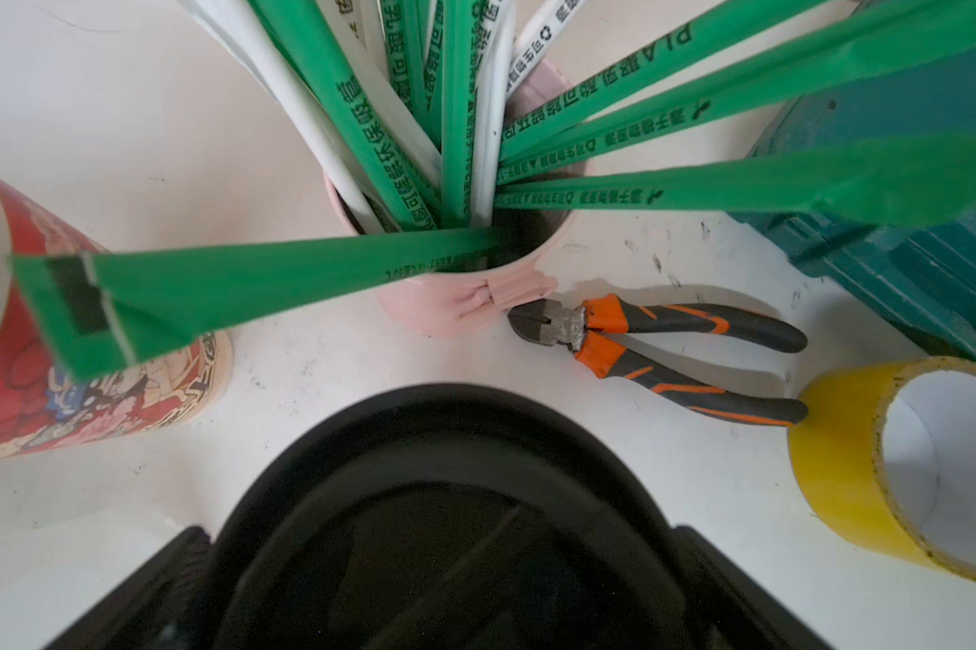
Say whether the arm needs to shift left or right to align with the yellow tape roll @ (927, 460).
right
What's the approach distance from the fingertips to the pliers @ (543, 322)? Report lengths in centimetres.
~16 centimetres
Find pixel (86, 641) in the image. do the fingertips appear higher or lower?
higher
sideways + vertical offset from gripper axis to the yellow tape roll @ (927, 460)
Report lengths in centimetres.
right by 27 centimetres, then down by 10 centimetres
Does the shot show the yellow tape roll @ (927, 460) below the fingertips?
no
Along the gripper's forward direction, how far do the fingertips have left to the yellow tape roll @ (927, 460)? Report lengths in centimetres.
~12 centimetres
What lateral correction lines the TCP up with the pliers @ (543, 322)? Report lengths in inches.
right by 2 inches
